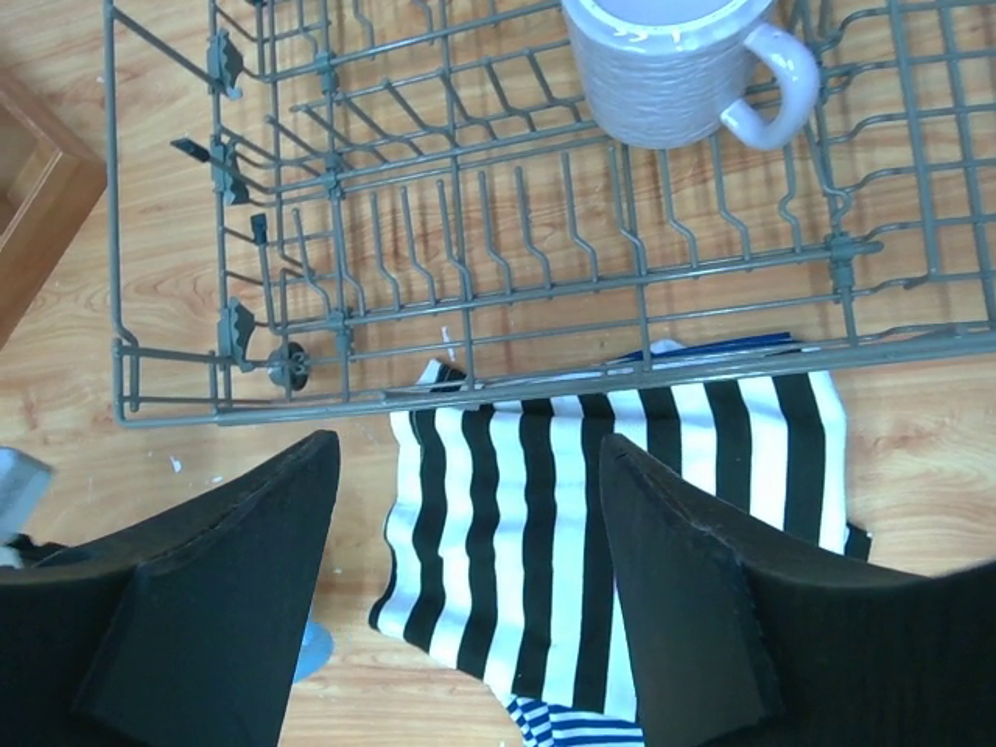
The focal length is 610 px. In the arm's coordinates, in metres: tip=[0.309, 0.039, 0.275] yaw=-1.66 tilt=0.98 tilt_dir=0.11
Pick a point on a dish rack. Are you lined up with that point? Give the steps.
Dish rack: at (424, 198)
Spot straight below the gripper: (585, 433)
Offset right in the picture ~ -0.118 m
Offset up in the picture ~ 0.167 m
Picture right, in the arm's axes = (cos(yaw), sin(yaw)) = (cos(-1.66), sin(-1.66)) = (-0.089, -0.996)
Picture up, in the arm's axes = (-sin(yaw), cos(yaw)) = (0.996, -0.089)
Move = offset right * picture right + offset up * picture up = -0.118 * (-0.089, -0.996) + 0.167 * (0.996, -0.089) = (0.177, 0.103) m
New position = tip + move = (0.309, 0.039) + (0.177, 0.103) = (0.486, 0.142) m
Length of the move = sqrt(0.177**2 + 0.103**2) = 0.205 m
Lined up (within 0.02 m)? 0.205 >= 0.02, so no
